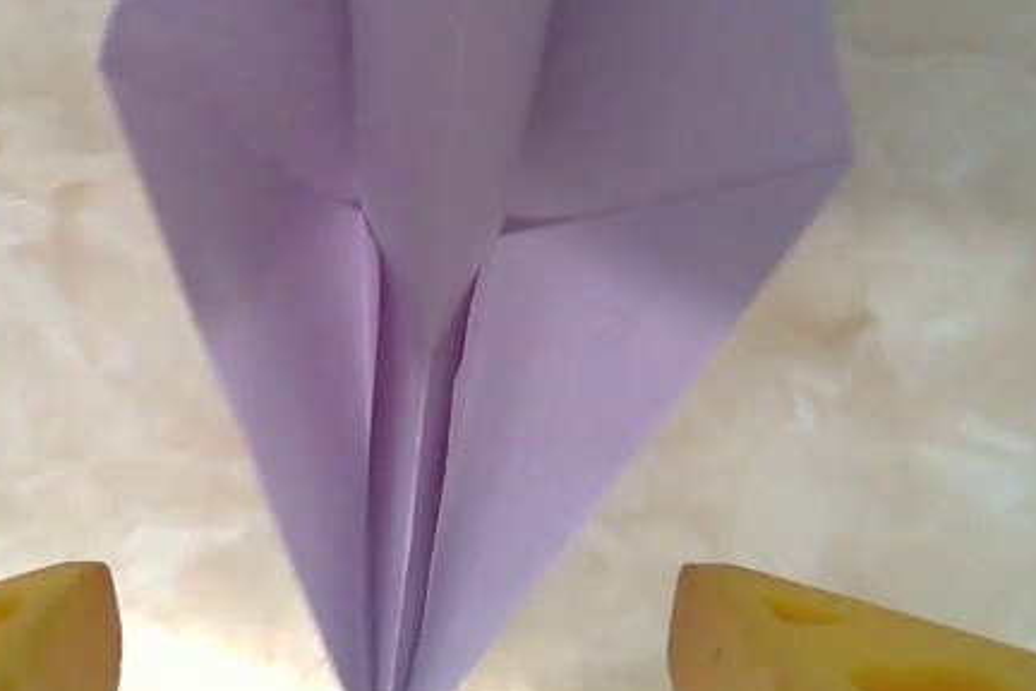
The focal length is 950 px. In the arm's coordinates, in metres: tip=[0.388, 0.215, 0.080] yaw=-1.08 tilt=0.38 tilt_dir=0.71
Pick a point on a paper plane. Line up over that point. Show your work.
Paper plane: pixel (466, 149)
Where the gripper would land: (426, 446)
Gap right in the picture ≈ 0.006 m
Gap up in the picture ≈ 0.048 m
Picture right, in the arm's axes = (cos(yaw), sin(yaw)) = (cos(-1.08), sin(-1.08)) = (0.471, -0.882)
Picture up, in the arm's axes = (-sin(yaw), cos(yaw)) = (0.882, 0.471)
Move = gap right · picture right + gap up · picture up = 0.006 · (0.471, -0.882) + 0.048 · (0.882, 0.471) = (0.045, 0.017) m
Target = tip + move = (0.388, 0.215) + (0.045, 0.017) = (0.433, 0.232) m
Length of the move = √(0.045² + 0.017²) = 0.048 m
Lined up before moving (within 0.02 m)? 0.048 ≥ 0.02, so no
